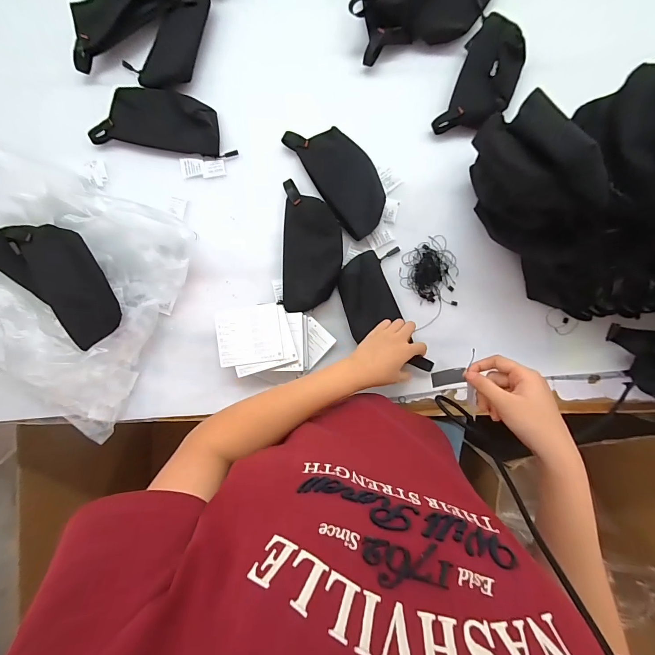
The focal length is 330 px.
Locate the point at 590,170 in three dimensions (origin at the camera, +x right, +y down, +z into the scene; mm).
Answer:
(277, -166, 359)

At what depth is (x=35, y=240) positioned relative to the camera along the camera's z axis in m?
0.503

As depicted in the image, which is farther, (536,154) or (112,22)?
(112,22)

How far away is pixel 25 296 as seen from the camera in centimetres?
52.3

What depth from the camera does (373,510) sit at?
0.233m

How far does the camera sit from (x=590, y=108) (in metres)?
0.454

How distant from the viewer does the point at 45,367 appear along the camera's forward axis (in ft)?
1.641

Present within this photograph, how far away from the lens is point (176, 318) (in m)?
0.575

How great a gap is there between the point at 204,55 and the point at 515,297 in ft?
2.279

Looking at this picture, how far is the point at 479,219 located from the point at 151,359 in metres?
0.600

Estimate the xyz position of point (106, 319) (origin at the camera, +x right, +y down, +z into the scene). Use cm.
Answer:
(-34.8, -1.3, 51.8)

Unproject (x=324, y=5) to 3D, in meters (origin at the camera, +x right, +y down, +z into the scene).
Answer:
(-0.006, -0.571, 0.597)

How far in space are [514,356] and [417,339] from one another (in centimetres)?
17.5

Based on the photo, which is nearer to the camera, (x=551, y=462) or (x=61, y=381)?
(x=551, y=462)

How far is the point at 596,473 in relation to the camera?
1037mm

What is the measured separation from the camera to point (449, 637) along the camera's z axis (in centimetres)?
18.1

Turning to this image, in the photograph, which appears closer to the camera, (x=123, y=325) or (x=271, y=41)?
(x=123, y=325)

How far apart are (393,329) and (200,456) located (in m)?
0.316

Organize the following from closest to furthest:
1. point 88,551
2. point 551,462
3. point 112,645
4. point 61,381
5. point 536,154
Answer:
point 112,645
point 88,551
point 551,462
point 536,154
point 61,381

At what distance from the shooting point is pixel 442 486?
301mm

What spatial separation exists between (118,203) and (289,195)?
0.280 metres

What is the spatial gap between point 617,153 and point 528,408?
299 mm

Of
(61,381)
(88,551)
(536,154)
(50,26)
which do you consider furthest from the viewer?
(50,26)
